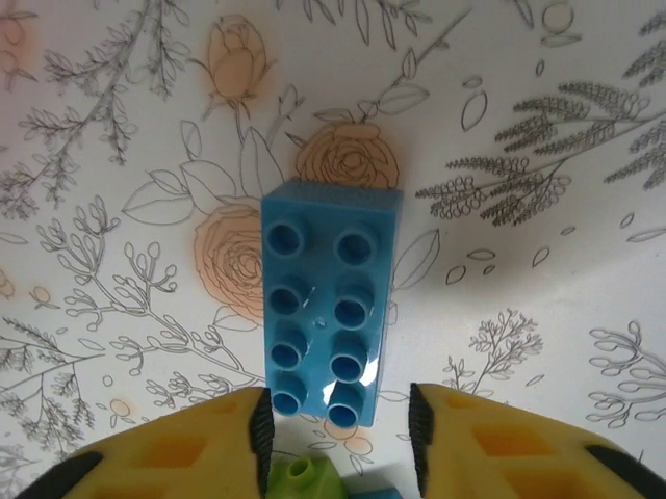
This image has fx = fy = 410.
shift to point the jaws at the small green brick @ [302, 478] - left 0.5 inches, down 2.4 inches
the blue lego @ [327, 233] from gripper fingertips - 1.5 inches
the small green brick @ [302, 478] distance to camera - 5.5 inches
